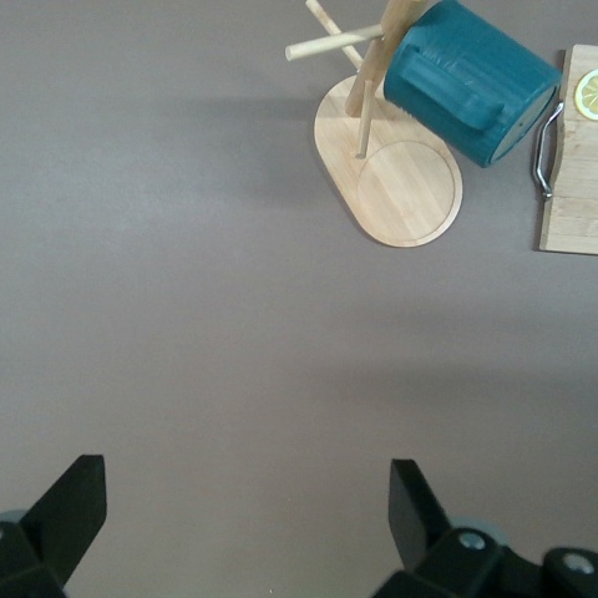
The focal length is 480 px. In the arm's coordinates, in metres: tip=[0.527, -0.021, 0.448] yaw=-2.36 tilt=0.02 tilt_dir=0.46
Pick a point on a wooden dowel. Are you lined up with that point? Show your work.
Wooden dowel: pixel (315, 46)
Going straight down, the gripper lands at: (277, 323)
Offset right in the picture ≈ 0.037 m
Offset up in the picture ≈ 0.228 m
Picture right, in the arm's axes = (cos(yaw), sin(yaw)) = (cos(-2.36), sin(-2.36)) = (-0.710, -0.704)
Picture up, in the arm's axes = (-sin(yaw), cos(yaw)) = (0.704, -0.710)
Move = offset right * picture right + offset up * picture up = 0.037 * (-0.710, -0.704) + 0.228 * (0.704, -0.710) = (0.134, -0.188) m
Goal = tip + move = (0.527, -0.021) + (0.134, -0.188) = (0.661, -0.209) m
Distance to move = sqrt(0.134^2 + (-0.188)^2) = 0.231 m
Lined up (within 0.02 m)? 0.231 >= 0.02, so no
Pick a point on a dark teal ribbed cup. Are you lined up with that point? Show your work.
Dark teal ribbed cup: pixel (467, 80)
Going straight down, the gripper lands at: (277, 323)
Offset right in the picture ≈ 0.135 m
Offset up in the picture ≈ 0.194 m
Picture right, in the arm's axes = (cos(yaw), sin(yaw)) = (cos(-2.36), sin(-2.36)) = (-0.710, -0.704)
Picture up, in the arm's axes = (-sin(yaw), cos(yaw)) = (0.704, -0.710)
Move = offset right * picture right + offset up * picture up = 0.135 * (-0.710, -0.704) + 0.194 * (0.704, -0.710) = (0.041, -0.233) m
Goal = tip + move = (0.527, -0.021) + (0.041, -0.233) = (0.568, -0.254) m
Distance to move = sqrt(0.041^2 + (-0.233)^2) = 0.237 m
Lined up (within 0.02 m)? 0.237 >= 0.02, so no
